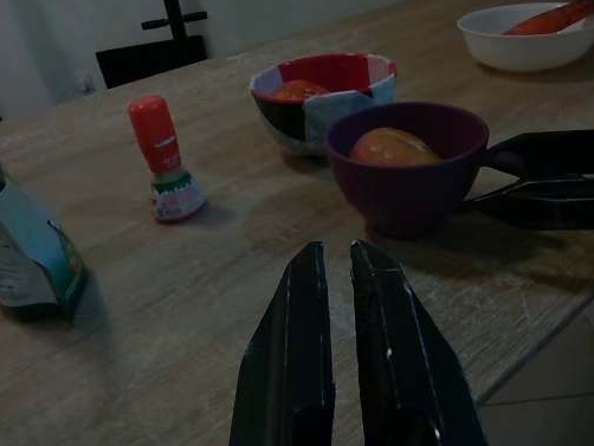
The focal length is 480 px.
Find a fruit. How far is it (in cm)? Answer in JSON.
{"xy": [385, 147], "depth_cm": 29.7}
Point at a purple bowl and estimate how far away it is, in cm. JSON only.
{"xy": [402, 201], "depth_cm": 27.6}
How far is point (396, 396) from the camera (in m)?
0.064
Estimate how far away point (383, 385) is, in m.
0.067
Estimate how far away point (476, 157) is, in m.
0.271
